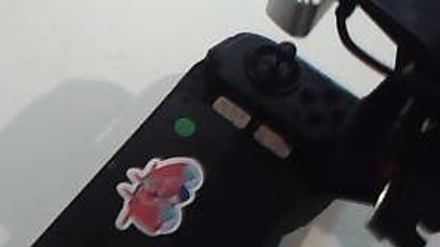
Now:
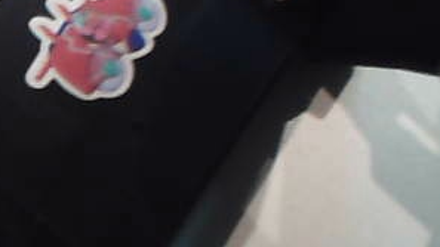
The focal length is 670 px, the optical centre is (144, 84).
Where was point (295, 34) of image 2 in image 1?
[290, 183]
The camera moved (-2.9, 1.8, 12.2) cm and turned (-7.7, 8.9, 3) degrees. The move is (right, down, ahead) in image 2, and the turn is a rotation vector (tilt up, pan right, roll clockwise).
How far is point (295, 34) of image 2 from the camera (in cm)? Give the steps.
In image 1: (290, 183)
Lens distortion: small
With the camera's turn undone = (290, 183) rotated by (7.7, -8.9, -3) degrees = (185, 86)
Shift in x = 185 - 295 = -110 px
Pixels from centre = 185 - 144 = 41 px
Depth = (focal length * move right - pixels from centre * move ahead) / shift = (670 * (-2.9) - 41 * 12.2) / (-110) = (-1943 - 500.2) / (-110) = -2443.2 / (-110) = 22.2 cm
